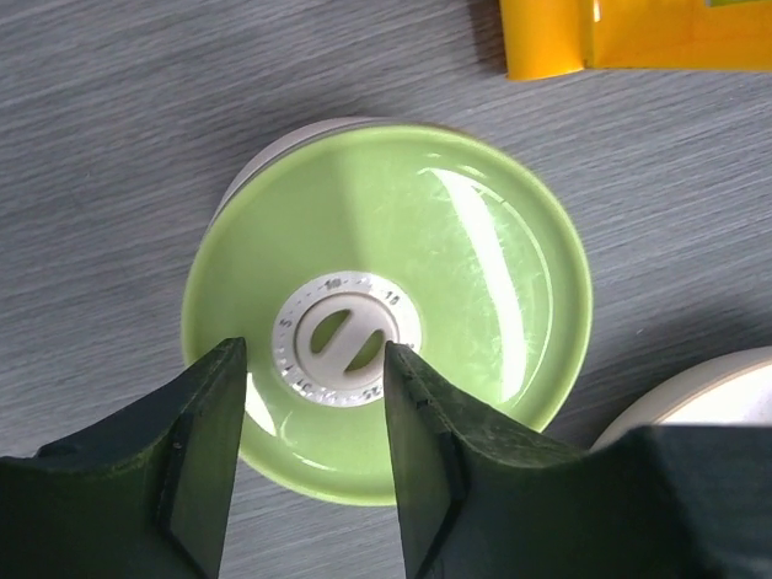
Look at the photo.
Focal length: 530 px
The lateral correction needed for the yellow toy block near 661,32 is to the right.
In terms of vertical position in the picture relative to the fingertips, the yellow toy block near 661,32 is further up.
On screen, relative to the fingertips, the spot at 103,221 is higher.
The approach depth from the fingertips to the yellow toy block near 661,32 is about 7.2 cm.
